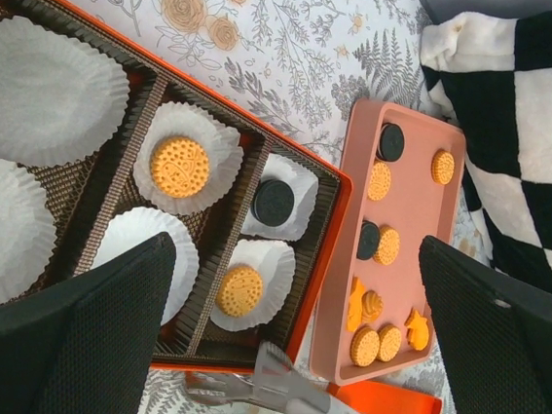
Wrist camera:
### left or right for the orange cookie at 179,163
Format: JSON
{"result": "left"}

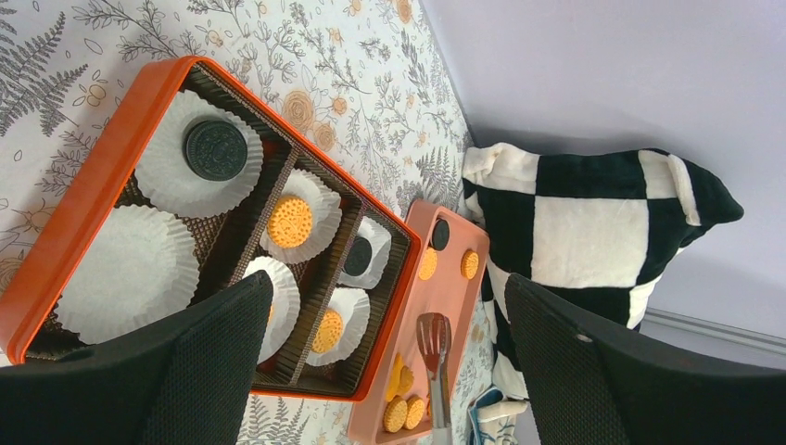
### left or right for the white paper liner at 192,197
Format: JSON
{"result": "left"}

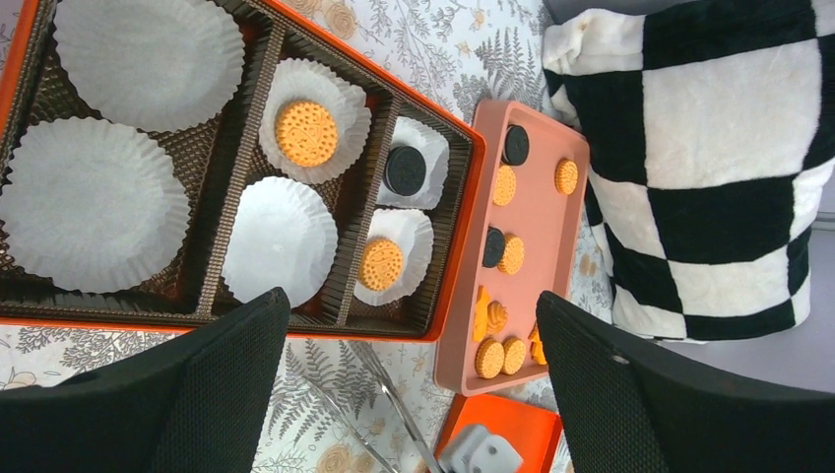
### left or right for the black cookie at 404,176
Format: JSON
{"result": "left"}

